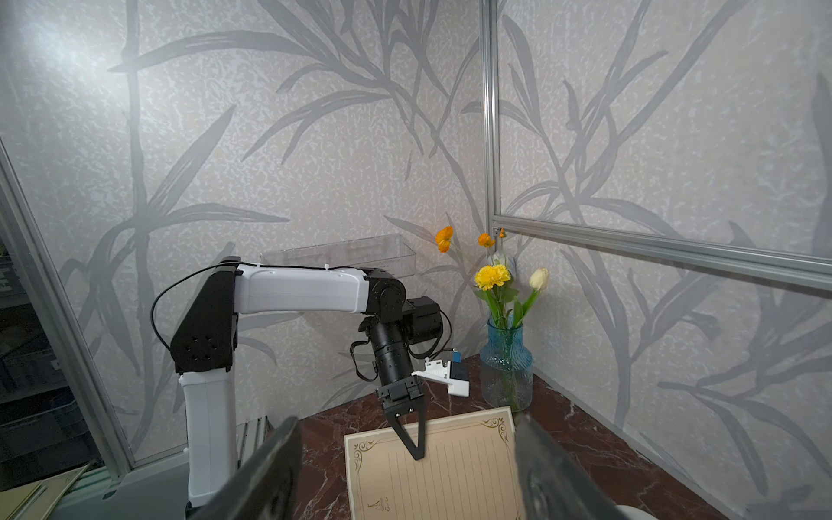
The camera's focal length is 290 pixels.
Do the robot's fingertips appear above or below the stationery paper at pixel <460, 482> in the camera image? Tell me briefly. The robot's fingertips appear above the stationery paper at pixel <460, 482> in the camera image.
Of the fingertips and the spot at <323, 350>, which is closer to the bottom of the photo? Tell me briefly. The fingertips are closer to the bottom edge than the spot at <323, 350>.
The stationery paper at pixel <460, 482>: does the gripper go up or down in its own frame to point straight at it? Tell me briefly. Shift down.
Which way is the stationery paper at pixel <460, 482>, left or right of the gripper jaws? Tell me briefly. Right for the stationery paper at pixel <460, 482>.
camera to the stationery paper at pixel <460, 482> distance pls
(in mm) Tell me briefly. That's 425 mm.
